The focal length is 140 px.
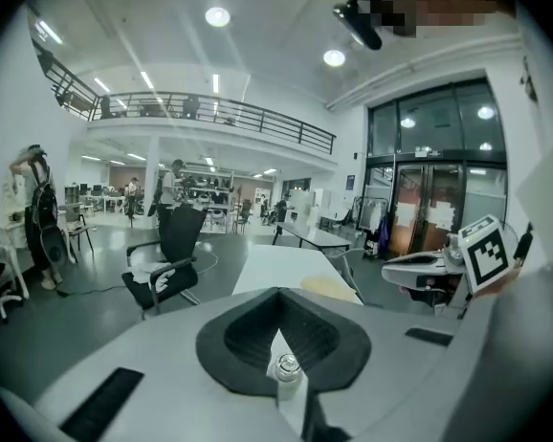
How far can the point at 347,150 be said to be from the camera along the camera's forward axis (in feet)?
12.212

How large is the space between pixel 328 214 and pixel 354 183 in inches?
49.25

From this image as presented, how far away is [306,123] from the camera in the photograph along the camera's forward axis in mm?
3683

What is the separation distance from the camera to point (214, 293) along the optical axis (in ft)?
5.816

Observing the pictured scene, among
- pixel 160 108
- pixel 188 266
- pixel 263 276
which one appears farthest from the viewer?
pixel 160 108

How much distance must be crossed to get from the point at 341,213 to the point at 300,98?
366.3cm

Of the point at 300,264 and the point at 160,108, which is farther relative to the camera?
the point at 160,108

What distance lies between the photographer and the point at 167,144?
3.127 m

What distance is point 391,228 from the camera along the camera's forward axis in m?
3.190

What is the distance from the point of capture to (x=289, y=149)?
3964mm

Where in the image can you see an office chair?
(165,264)

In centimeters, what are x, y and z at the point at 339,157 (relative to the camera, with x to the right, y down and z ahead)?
(193.3, -195.9, 403.2)

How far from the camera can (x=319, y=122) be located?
12.549 feet

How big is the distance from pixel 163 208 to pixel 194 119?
2.427 meters

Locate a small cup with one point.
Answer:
[288,367]

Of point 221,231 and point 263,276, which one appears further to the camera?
point 221,231

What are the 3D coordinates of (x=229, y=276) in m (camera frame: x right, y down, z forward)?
(-0.787, 0.922, 2.254)

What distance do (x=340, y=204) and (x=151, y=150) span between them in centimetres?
549.3

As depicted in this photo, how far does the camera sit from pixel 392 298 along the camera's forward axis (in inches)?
77.32
